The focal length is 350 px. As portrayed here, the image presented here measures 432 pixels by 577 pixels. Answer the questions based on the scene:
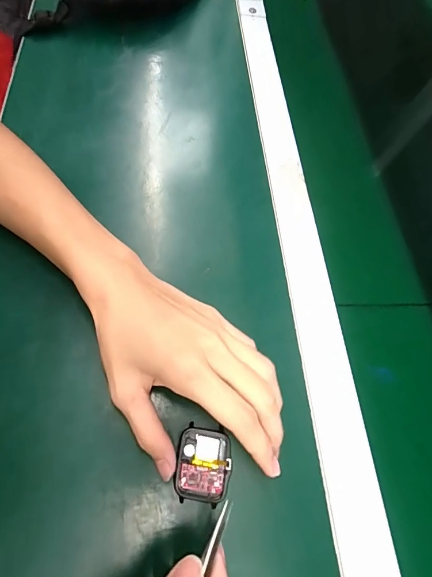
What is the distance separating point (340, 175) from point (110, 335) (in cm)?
60.2

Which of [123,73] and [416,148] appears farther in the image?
[416,148]

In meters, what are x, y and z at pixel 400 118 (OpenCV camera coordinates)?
(0.402, -0.379, 0.769)

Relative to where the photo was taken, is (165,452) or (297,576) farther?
(297,576)

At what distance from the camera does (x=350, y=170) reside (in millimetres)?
688

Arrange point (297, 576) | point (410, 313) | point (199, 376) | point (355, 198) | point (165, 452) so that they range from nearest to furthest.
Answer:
point (199, 376)
point (165, 452)
point (410, 313)
point (297, 576)
point (355, 198)

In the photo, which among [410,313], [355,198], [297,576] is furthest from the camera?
[355,198]

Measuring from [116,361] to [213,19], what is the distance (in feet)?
1.630

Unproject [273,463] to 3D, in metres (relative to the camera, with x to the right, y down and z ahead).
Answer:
(0.036, 0.114, 0.256)

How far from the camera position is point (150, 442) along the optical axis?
0.835ft

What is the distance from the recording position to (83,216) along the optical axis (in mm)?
285

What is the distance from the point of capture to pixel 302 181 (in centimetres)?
39.8

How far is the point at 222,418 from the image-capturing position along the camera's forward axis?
0.237 metres

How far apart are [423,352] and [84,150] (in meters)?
0.408

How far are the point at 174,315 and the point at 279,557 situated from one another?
1.076ft

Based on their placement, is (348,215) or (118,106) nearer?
(118,106)

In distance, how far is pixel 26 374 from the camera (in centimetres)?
28.3

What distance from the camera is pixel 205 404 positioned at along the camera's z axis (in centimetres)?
23.5

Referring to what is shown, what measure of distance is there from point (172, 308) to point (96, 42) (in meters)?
0.403

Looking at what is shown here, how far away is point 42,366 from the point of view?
0.285 meters

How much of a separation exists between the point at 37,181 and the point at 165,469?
0.246 meters

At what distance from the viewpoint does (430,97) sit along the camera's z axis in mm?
710

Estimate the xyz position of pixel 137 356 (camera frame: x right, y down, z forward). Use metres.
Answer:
(-0.056, 0.045, 0.246)
